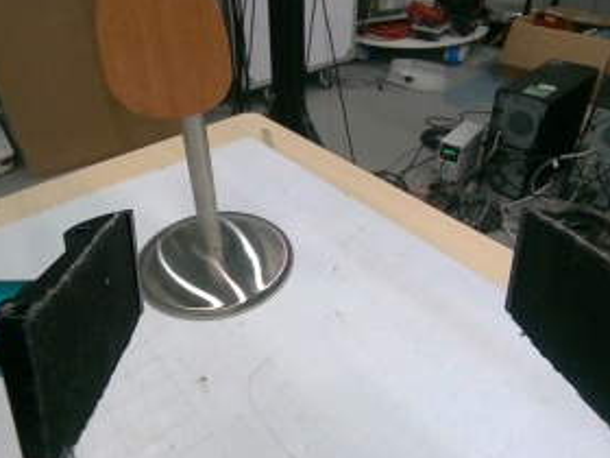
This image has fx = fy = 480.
Between the vertically hanging brown wooden spatula at pixel column 164, row 33 and the shiny steel stand at pixel column 214, row 258, what's the distance?
Answer:
219 mm
Compute the depth of the shiny steel stand at pixel column 214, row 258 in camera coordinates.
Answer:
433 mm
Tell me how far into the scene the surface at column 127, row 439 sits, measured from the camera.
Answer:
305 mm
